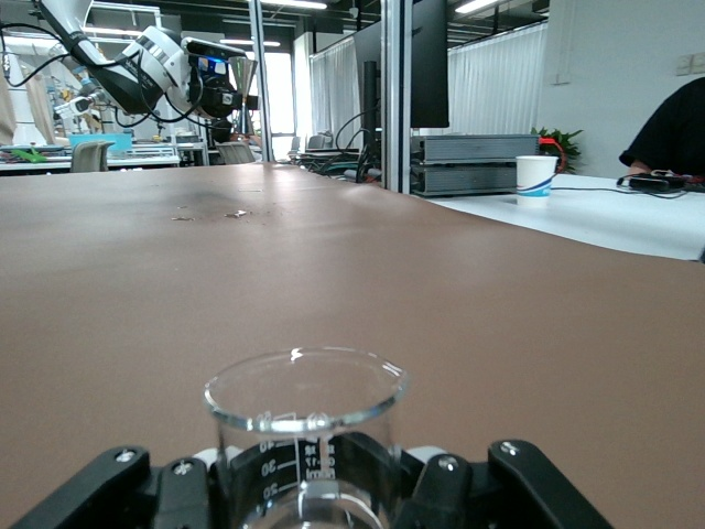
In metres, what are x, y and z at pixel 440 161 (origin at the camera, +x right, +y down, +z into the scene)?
(0.171, -0.211, 0.860)

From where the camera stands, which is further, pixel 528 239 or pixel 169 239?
pixel 169 239

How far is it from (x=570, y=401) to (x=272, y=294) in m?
0.221

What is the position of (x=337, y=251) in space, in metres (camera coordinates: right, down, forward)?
(-0.019, -0.015, 0.456)

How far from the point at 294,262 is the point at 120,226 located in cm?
34.7

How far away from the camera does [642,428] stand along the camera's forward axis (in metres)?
0.179

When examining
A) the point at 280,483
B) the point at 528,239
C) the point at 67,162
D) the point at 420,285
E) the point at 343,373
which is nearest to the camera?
the point at 280,483

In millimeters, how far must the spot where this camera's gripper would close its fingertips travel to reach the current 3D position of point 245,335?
123

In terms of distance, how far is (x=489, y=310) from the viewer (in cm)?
30.0

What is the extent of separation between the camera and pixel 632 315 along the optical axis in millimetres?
285

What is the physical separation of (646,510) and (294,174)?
124.1 centimetres

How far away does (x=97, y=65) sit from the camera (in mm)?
742

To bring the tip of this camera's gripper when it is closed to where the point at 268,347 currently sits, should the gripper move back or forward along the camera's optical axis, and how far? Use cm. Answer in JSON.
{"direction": "forward", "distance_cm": 9.1}

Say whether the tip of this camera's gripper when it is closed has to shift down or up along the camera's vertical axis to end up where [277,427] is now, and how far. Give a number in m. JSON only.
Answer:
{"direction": "up", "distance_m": 0.023}

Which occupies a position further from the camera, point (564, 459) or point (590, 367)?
point (590, 367)

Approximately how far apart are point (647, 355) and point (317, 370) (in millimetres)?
202

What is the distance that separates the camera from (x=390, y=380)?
5.08 inches

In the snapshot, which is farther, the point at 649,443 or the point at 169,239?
the point at 169,239

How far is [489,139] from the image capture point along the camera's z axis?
2.833 feet

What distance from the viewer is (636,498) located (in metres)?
0.146

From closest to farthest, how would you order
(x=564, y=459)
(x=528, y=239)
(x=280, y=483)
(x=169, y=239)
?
(x=280, y=483) → (x=564, y=459) → (x=528, y=239) → (x=169, y=239)

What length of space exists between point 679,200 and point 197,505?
96.9 centimetres

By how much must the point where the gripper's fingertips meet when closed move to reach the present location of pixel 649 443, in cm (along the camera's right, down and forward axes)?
(13.0, 1.2, 0.7)

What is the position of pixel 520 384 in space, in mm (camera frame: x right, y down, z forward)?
(83, 59, 213)

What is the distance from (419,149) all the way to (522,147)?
21.6 cm

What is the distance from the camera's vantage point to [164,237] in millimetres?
538

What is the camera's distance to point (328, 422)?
0.100 m
